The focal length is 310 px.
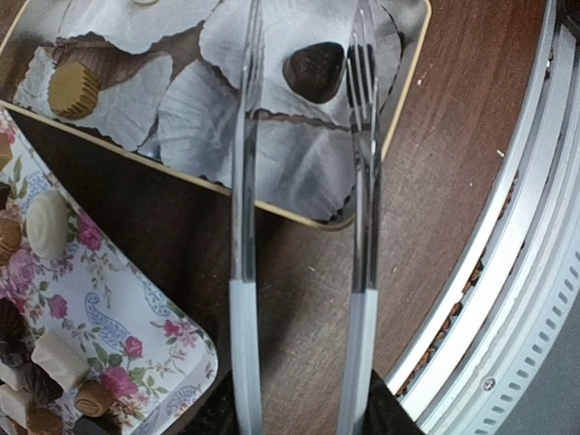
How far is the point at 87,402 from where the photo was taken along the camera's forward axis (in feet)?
0.426

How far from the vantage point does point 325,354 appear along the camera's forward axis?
0.158 metres

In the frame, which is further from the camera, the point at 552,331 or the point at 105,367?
the point at 552,331

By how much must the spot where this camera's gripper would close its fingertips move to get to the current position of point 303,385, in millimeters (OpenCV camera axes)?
(2, 38, 65)

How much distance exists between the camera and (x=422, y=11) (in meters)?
0.101

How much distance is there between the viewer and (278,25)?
0.136 meters

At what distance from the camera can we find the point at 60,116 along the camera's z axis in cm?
12.0

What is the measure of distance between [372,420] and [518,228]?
0.163 metres

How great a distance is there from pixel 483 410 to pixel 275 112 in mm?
241

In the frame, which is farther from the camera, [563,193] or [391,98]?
[563,193]

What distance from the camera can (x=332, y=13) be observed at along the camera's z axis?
0.435 ft

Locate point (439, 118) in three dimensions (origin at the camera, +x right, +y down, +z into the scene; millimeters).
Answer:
(81, -62, 154)

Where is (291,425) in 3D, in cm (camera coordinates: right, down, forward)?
(-0.4, 12.1, 16.0)

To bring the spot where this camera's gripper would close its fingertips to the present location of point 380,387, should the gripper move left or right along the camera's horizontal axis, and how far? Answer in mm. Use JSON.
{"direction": "right", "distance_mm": 23}

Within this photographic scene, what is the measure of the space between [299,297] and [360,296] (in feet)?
0.273

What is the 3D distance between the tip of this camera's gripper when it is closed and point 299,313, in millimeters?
62

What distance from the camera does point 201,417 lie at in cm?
6.3

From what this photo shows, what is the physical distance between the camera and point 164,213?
0.477ft

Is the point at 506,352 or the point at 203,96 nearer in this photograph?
the point at 203,96

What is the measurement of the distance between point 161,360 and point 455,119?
216 millimetres

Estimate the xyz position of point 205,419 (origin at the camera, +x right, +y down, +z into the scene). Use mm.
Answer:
(-23, 48, 63)

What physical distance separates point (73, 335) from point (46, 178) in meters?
0.094

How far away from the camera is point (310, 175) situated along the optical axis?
5.62 inches

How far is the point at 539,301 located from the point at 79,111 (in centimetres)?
30.9

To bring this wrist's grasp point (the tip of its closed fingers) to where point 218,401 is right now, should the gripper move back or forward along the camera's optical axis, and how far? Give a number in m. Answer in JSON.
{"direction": "back", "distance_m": 0.022}
